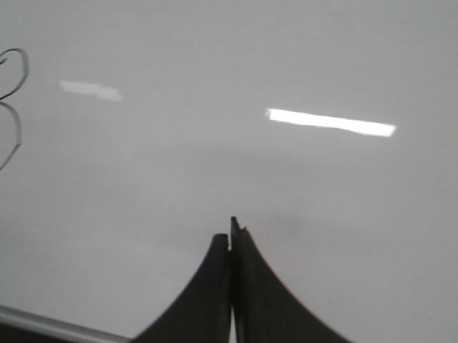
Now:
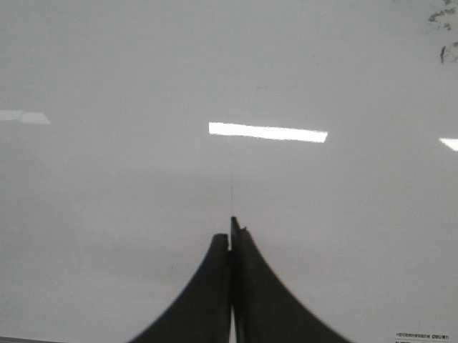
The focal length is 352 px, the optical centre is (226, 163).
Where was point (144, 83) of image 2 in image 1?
[226, 115]
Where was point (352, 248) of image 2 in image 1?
[418, 299]
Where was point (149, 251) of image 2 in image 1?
hidden
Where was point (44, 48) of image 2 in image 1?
[139, 76]
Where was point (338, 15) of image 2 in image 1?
[430, 60]
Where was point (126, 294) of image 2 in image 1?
hidden
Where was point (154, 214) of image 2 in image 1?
hidden
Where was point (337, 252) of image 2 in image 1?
[402, 301]
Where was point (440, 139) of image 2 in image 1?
out of view
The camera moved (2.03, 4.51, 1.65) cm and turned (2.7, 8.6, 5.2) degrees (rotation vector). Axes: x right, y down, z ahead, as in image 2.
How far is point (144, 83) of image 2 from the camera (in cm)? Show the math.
Same point in image 1: (226, 115)
Lens distortion: small
Corrected for the turn = (226, 115) rotated by (-2.7, -8.6, -5.2) degrees = (169, 134)
Parallax in y = 134 - 83 = 51 px
Pixels from centre = 134 - 163 = -29 px
Depth = (focal length * move down - pixels from centre * move ahead) / parallax = (352 * 4.51 - (-29) * 1.65) / 51 = (1587.52 - (-47.85)) / 51 = 1635.37 / 51 = 32.1 cm
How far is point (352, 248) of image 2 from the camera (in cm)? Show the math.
Same point in image 1: (418, 299)
Lens distortion: small
Corrected for the turn = (418, 299) rotated by (-2.7, -8.6, -5.2) degrees = (368, 293)
Parallax in y = 293 - 248 = 45 px
Pixels from centre = 293 - 163 = 130 px
Depth = (focal length * move down - pixels from centre * move ahead) / parallax = (352 * 4.51 - 130 * 1.65) / 45 = (1587.52 - 214.5) / 45 = 1373.02 / 45 = 30.5 cm
